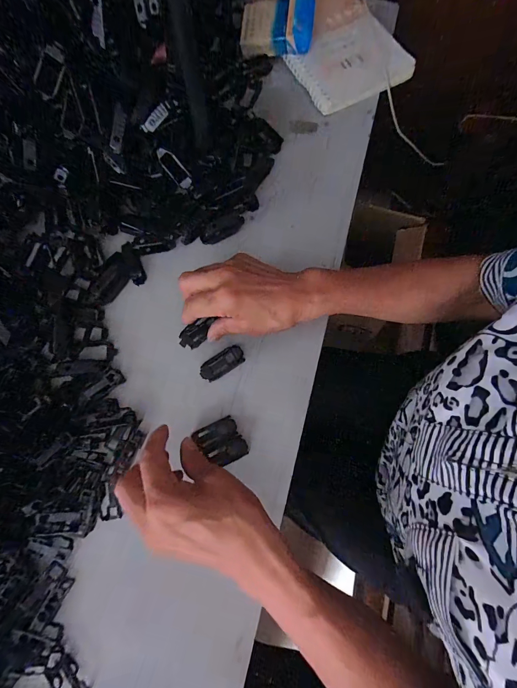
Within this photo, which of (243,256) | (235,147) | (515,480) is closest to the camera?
(515,480)

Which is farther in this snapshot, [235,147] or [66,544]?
[235,147]

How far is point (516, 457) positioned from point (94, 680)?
0.407 m

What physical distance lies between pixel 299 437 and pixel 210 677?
247 mm

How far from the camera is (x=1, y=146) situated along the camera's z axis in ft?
1.073

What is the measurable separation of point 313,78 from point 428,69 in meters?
0.173

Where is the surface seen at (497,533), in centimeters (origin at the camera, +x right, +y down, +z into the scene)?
(13.7, 10.9, 18.6)

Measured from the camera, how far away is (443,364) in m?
0.262

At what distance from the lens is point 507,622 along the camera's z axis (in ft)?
0.548

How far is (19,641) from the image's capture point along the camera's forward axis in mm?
285

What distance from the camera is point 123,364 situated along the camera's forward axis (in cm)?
35.6

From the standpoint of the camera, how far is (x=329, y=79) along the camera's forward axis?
17.06 inches

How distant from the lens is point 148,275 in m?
0.379

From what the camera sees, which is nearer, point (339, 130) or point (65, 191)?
point (65, 191)

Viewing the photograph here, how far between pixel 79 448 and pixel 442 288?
0.397 meters

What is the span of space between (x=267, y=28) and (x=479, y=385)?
51.0cm

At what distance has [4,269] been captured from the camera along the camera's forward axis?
35.1cm

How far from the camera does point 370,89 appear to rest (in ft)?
1.454

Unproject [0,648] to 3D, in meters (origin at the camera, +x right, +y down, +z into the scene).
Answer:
(-0.222, 0.262, 0.278)

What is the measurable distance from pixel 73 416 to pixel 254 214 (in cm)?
30.1

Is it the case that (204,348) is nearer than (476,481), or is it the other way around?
(476,481)

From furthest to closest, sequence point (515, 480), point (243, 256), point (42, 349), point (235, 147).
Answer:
1. point (235, 147)
2. point (42, 349)
3. point (243, 256)
4. point (515, 480)

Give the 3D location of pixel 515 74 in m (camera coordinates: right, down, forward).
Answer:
(0.422, -0.443, 0.530)
